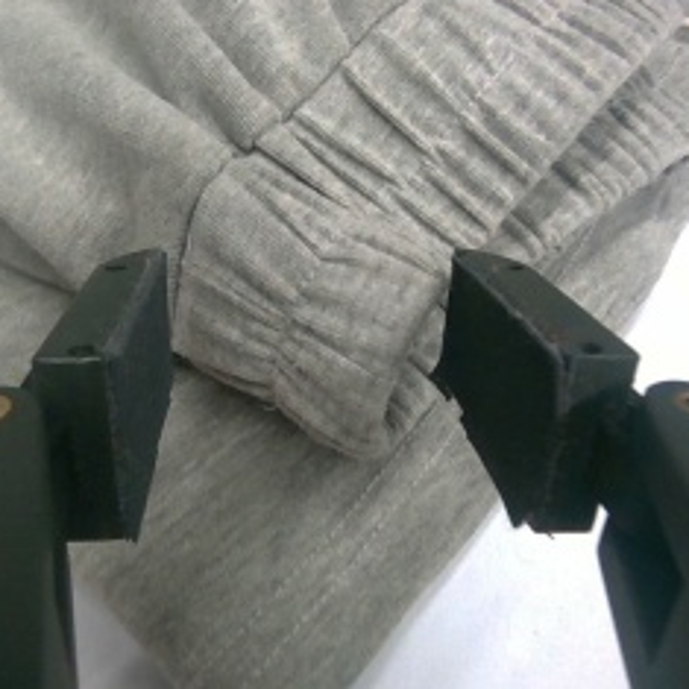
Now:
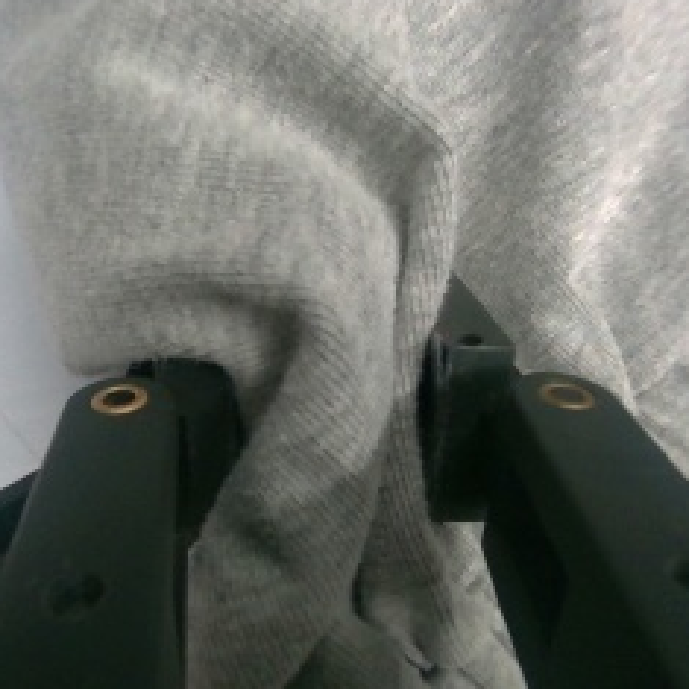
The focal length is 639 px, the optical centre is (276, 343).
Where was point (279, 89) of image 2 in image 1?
out of view
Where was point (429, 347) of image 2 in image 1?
moved
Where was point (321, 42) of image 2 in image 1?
out of view
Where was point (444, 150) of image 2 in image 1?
out of view
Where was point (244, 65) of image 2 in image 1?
out of view
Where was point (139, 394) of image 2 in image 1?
on the gripper
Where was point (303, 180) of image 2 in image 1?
out of view
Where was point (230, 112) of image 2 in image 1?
out of view
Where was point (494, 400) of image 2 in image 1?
on the gripper
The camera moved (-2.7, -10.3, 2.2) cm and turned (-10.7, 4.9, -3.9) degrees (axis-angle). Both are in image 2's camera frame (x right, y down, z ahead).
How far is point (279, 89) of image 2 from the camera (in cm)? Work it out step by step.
Match in image 1: out of view, so can't triangulate
Estimated depth ≈ 8.2 cm
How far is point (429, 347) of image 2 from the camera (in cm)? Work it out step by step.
Match in image 1: it moved, so can't triangulate
Estimated depth ≈ 8.2 cm
